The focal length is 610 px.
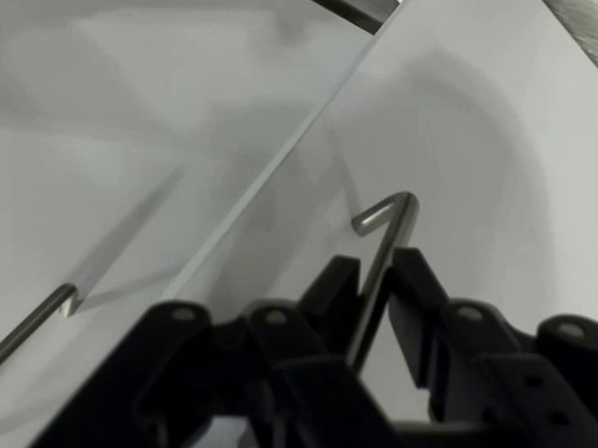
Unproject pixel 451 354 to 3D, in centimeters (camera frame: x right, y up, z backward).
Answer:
(2.9, -2.5, -11.7)

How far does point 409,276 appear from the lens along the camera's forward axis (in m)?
0.150

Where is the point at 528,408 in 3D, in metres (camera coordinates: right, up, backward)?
(0.034, -0.028, -0.094)

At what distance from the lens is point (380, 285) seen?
0.557ft

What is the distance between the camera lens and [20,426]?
0.284 m

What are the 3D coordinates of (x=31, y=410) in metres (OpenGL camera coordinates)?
(-0.132, -0.092, -0.291)

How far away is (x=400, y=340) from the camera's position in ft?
0.500

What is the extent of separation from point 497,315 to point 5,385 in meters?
0.255

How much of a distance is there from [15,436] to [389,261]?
21.8 cm

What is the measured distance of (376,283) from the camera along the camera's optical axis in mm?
172

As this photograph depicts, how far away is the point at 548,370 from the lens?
0.104m

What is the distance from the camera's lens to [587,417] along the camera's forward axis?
0.093 metres

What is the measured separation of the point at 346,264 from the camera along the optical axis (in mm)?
157

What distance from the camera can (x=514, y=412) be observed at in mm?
93
